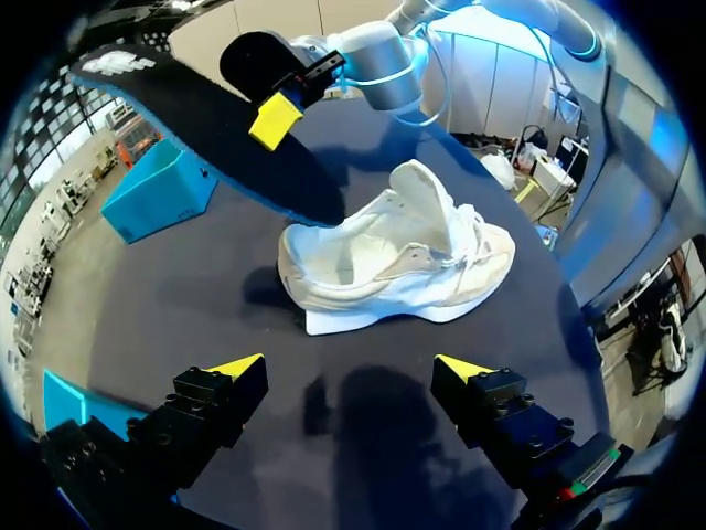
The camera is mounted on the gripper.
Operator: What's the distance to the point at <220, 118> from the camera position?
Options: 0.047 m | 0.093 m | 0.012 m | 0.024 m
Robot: 0.093 m
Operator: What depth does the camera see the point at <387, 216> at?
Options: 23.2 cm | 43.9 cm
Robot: 23.2 cm
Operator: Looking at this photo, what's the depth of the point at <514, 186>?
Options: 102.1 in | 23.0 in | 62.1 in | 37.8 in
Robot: 62.1 in
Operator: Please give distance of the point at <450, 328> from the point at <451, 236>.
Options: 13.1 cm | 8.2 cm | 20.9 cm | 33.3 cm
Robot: 13.1 cm
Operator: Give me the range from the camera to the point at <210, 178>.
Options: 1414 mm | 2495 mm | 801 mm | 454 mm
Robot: 454 mm
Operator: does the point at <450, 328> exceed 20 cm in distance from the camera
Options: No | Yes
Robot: Yes
